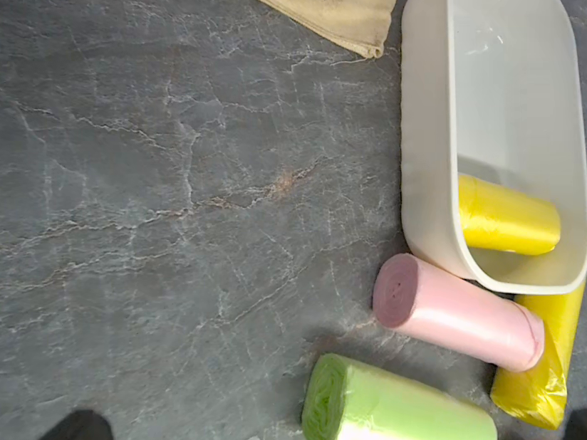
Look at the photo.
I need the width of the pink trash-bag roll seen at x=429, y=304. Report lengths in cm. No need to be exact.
4 cm

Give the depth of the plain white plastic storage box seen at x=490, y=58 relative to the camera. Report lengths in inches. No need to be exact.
18 in

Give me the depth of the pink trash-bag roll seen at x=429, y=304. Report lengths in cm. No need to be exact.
31 cm

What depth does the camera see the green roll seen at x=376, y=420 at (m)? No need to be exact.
0.27 m

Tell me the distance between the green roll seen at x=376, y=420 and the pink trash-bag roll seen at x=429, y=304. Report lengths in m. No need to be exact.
0.07 m

